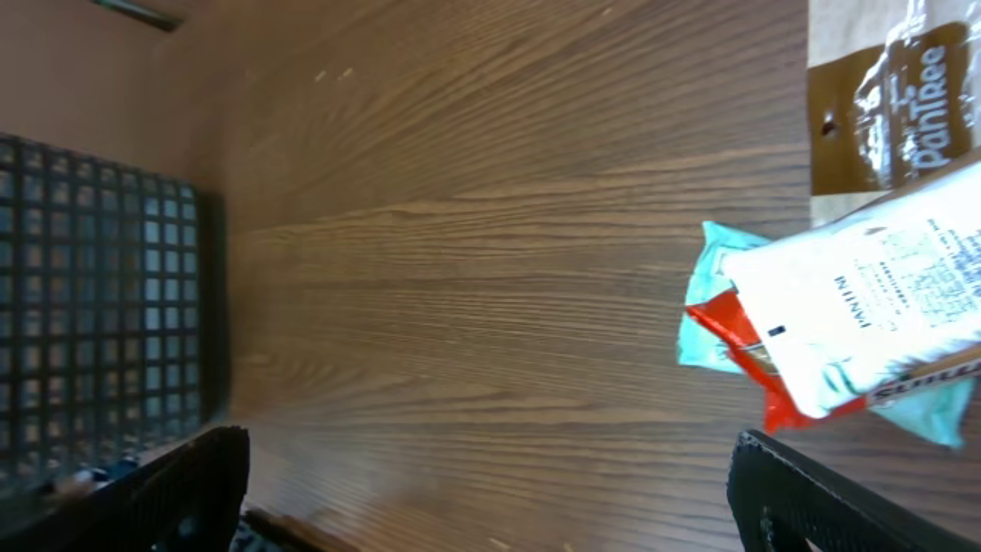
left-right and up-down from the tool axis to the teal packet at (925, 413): 20.3 centimetres to the right, 8.2 centimetres down.
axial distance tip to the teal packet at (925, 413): 11.1 centimetres.
